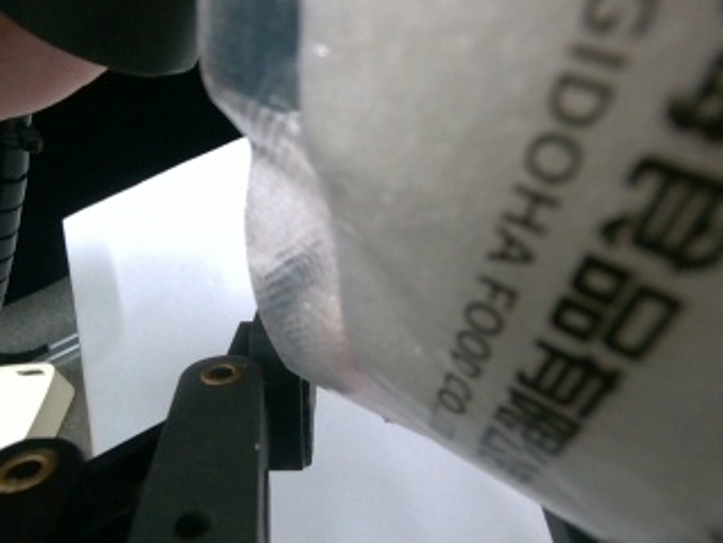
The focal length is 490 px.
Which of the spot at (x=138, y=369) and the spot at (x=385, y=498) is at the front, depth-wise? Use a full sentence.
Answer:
In the depth comparison of the spot at (x=138, y=369) and the spot at (x=385, y=498), the closer one is the spot at (x=385, y=498).
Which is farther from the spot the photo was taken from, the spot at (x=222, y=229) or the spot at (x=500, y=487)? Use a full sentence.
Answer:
Out of the spot at (x=222, y=229) and the spot at (x=500, y=487), the one further from the camera is the spot at (x=222, y=229).
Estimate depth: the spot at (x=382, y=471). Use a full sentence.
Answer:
The image puts the spot at (x=382, y=471) at a depth of 8.2 in.
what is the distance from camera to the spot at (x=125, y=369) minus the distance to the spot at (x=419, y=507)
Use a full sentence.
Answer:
Compared with the spot at (x=419, y=507), the spot at (x=125, y=369) is farther from the lens by 3.0 in.
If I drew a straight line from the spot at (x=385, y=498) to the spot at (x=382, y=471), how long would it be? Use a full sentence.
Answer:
The actual distance between the spot at (x=385, y=498) and the spot at (x=382, y=471) is close to 0.4 in.
